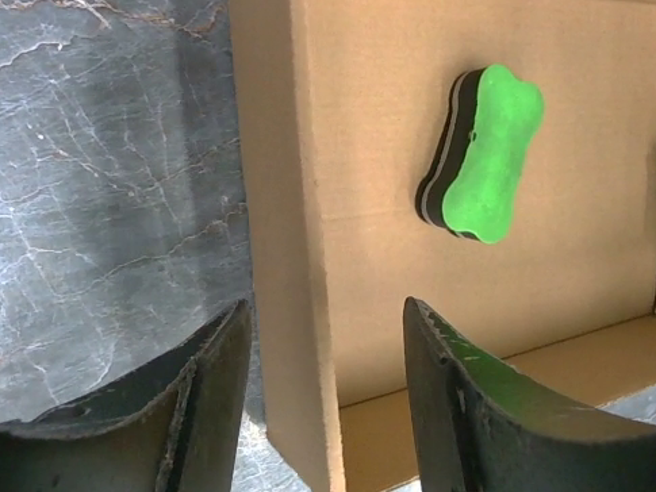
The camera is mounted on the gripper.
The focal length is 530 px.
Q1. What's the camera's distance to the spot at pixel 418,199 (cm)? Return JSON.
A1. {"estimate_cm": 22.9}

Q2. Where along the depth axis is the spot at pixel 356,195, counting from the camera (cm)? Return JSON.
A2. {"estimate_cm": 21.6}

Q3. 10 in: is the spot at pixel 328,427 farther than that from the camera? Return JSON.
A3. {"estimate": false}

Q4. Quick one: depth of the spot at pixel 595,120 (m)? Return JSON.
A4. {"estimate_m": 0.272}

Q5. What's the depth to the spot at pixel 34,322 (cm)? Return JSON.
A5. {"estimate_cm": 17.5}

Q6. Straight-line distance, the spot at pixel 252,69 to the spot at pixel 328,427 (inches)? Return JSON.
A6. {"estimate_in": 4.4}

